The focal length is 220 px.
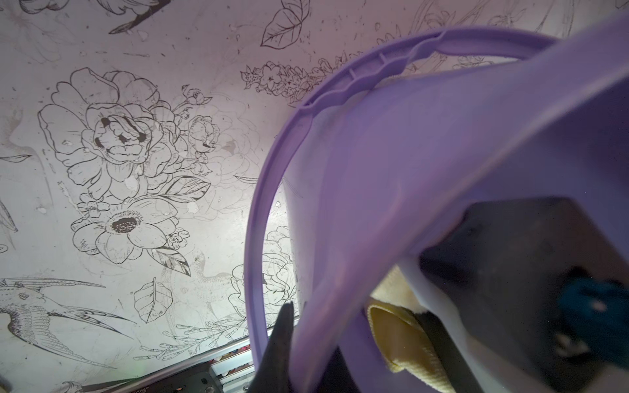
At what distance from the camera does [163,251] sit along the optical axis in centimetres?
23.9

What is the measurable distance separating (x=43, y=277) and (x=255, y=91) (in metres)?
0.28

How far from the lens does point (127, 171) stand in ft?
0.69

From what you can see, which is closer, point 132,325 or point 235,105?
point 235,105

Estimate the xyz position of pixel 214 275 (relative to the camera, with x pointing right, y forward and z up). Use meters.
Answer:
(-0.105, 0.259, -0.092)

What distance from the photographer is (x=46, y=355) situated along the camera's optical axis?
9.76 inches

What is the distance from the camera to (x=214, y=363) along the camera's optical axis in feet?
0.98

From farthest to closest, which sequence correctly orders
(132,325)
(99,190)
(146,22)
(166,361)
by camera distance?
(166,361)
(132,325)
(99,190)
(146,22)

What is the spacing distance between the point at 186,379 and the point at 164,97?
322 millimetres

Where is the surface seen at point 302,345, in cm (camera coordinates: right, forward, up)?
(-0.1, 6.4, -4.1)

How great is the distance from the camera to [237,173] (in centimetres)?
22.9

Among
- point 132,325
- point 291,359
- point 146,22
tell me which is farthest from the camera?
point 132,325

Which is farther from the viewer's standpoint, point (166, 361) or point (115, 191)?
point (166, 361)

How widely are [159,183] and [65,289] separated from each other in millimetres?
150

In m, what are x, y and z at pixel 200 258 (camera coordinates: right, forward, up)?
(-0.117, 0.250, -0.070)

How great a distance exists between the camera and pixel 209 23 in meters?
0.19

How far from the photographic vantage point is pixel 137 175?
211mm

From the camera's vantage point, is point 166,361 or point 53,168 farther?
point 166,361

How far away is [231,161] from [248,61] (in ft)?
0.29

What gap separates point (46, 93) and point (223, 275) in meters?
0.22

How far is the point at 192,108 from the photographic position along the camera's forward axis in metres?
0.20

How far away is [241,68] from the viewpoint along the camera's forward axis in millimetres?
201

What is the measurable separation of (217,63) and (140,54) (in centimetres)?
6.1
